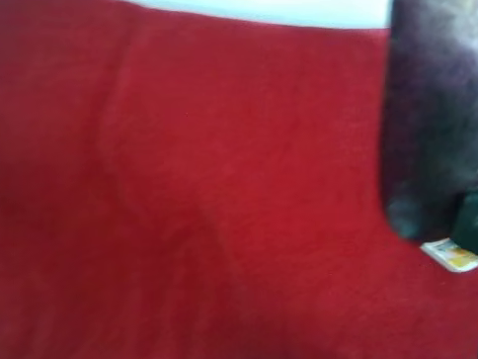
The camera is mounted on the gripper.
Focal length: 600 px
From the end effector fingertips to the red cloth at 134,189 it is 32.6 cm.
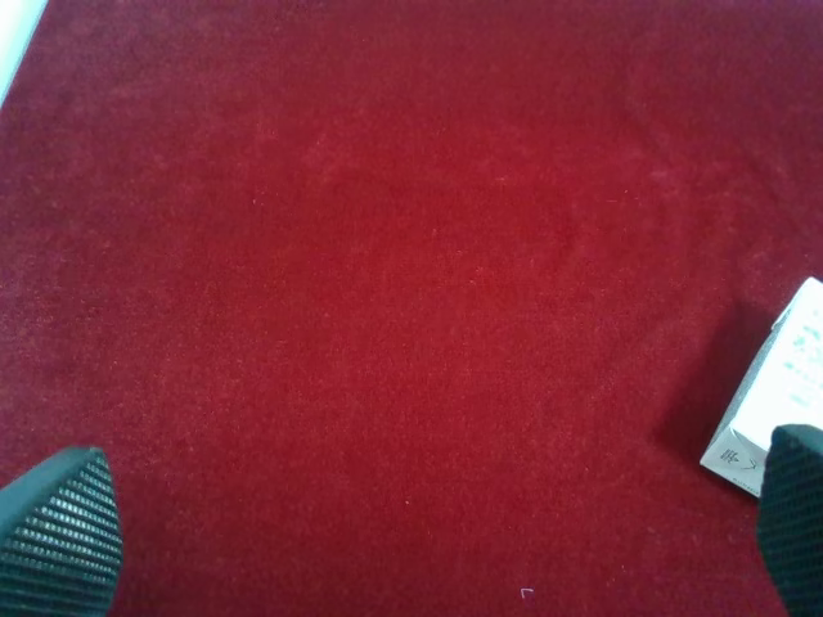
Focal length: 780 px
From the end effector fingertips to the red cloth at 401,289 it is 32.6 cm.
